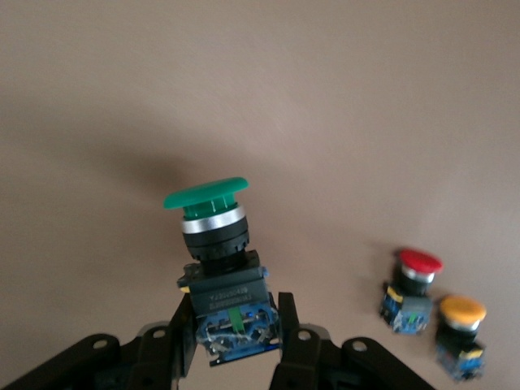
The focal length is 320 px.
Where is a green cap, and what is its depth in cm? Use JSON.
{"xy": [208, 199], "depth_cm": 13.4}
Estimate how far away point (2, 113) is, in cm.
23.6
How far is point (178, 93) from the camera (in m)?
0.25
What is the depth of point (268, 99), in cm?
26.4
